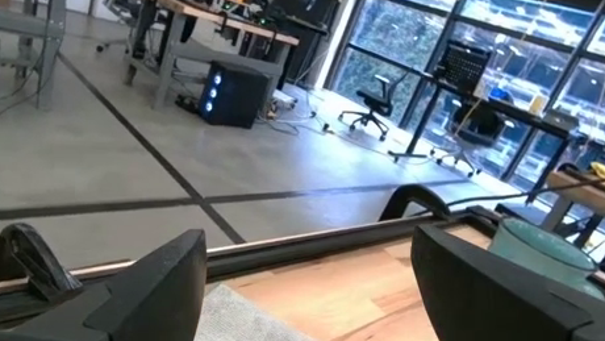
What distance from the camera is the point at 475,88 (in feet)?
12.96

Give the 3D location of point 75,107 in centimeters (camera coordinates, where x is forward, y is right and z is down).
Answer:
(273.5, -152.3, -42.4)

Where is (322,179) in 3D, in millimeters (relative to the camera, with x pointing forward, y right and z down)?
(3158, 141, 68)

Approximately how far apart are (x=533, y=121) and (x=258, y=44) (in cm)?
249.9

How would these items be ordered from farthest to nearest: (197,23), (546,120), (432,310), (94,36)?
(94,36), (546,120), (197,23), (432,310)

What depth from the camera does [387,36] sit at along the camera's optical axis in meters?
5.27

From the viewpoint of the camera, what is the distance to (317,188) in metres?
2.95

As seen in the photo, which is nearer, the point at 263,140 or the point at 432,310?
the point at 432,310

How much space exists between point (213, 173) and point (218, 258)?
224.9 centimetres

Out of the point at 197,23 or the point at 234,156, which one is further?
the point at 197,23

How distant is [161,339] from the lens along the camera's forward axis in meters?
0.07

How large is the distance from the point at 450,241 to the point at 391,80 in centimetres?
525.9

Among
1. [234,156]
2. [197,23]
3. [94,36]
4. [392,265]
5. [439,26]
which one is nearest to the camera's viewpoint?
[392,265]

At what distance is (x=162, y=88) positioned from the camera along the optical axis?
10.491 feet

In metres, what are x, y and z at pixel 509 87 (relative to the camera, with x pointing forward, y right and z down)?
(4.498, 2.095, -0.843)

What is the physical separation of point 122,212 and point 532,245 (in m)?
1.71

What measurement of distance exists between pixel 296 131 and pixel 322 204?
150.6 centimetres

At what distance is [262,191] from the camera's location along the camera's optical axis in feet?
8.52

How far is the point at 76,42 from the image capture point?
4.06m

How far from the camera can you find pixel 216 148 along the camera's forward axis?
2971mm

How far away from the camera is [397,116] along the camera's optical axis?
16.958 ft

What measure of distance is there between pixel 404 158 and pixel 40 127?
3.43m

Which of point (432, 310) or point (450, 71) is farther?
point (450, 71)
